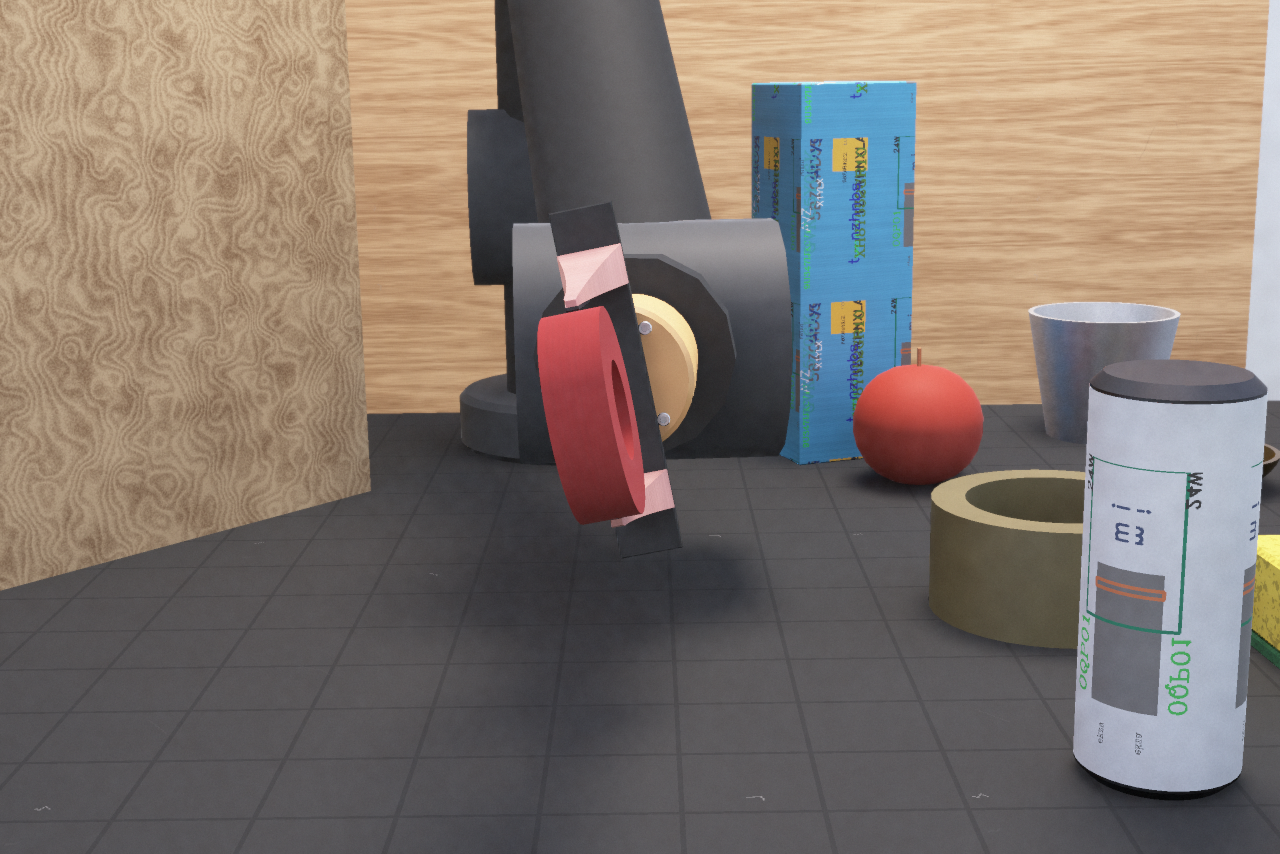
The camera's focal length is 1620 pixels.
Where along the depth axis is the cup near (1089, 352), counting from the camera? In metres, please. The cup near (1089, 352) sits about 0.975 m away.
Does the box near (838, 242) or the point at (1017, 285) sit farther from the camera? Looks like the point at (1017, 285).
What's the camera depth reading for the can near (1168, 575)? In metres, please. Its depth is about 0.494 m.
